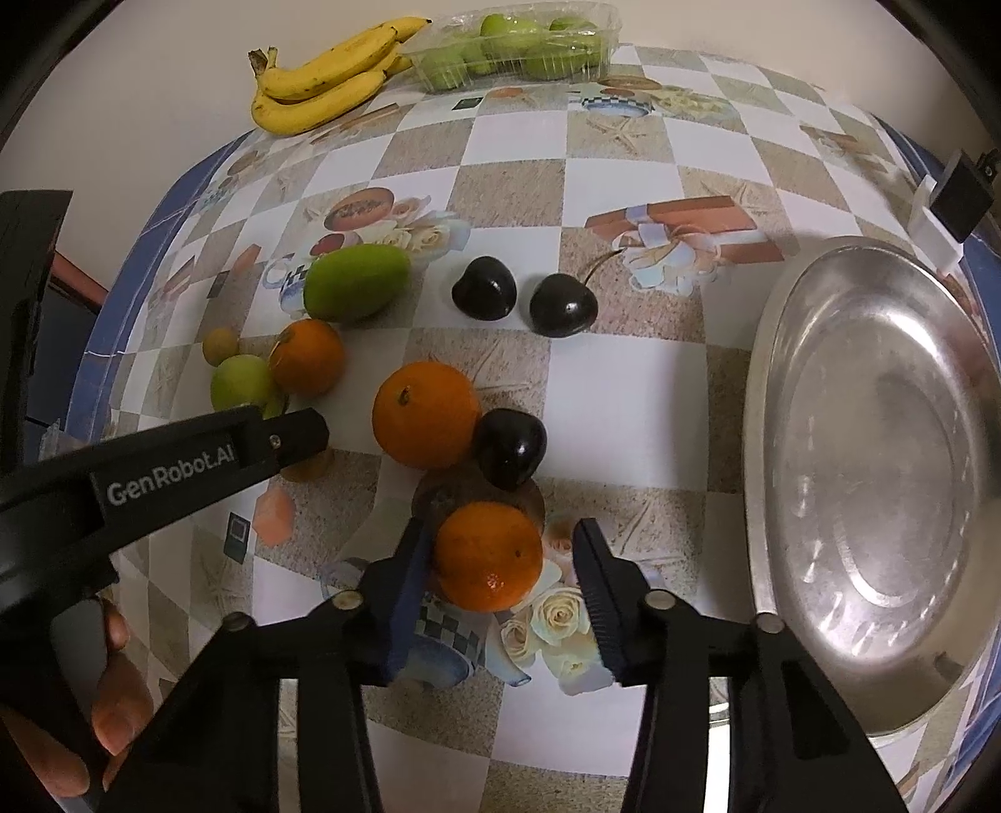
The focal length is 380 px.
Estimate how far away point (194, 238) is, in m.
0.271
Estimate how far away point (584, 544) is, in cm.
10.5
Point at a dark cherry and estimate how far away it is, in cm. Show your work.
Location: (485, 292)
Opposite edges: (463, 273), (512, 308)
Size in the image = √((512 − 463)² + (308 − 273)²) = 60 px
True size ≈ 2.5 cm
Depth = focal length × true size ÷ size in the image = 380 × 2.5 ÷ 60 = 15.8 cm
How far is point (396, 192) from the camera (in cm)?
20.4
